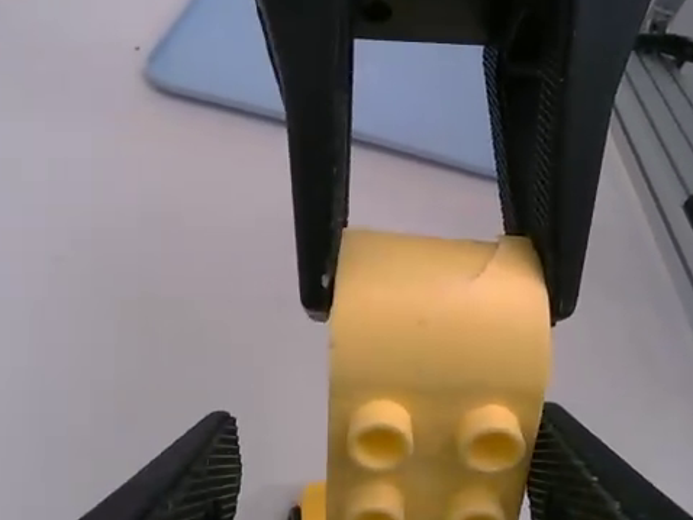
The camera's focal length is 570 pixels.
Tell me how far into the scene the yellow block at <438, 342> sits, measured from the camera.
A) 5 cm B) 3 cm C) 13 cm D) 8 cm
D) 8 cm
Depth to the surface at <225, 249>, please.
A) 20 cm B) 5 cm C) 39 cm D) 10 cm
C) 39 cm
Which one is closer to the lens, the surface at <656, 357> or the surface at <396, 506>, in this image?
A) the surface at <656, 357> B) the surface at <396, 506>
B) the surface at <396, 506>
